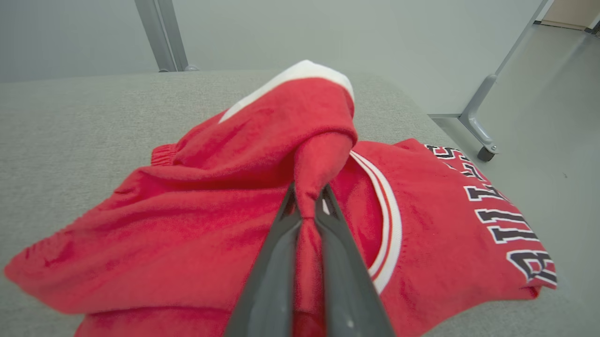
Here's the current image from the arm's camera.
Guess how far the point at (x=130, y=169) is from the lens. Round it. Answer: about 19 cm
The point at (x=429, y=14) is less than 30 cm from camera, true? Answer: no
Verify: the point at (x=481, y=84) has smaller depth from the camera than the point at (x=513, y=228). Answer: no
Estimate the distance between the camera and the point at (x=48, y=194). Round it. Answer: about 17 cm
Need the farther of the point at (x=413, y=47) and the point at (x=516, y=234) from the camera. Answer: the point at (x=413, y=47)
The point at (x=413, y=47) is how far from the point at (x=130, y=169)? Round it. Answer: about 77 cm
